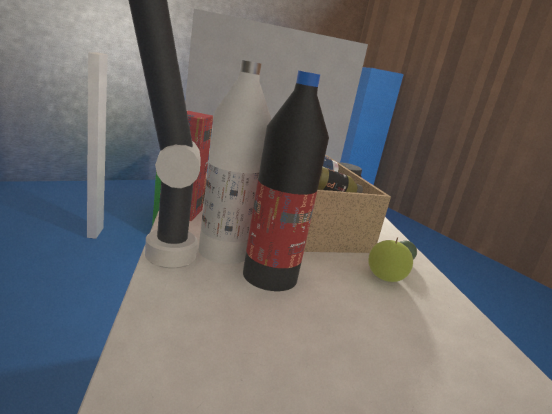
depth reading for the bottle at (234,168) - 572 millimetres
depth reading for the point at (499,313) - 2397 millimetres
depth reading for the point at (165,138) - 529 millimetres
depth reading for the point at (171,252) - 572 millimetres
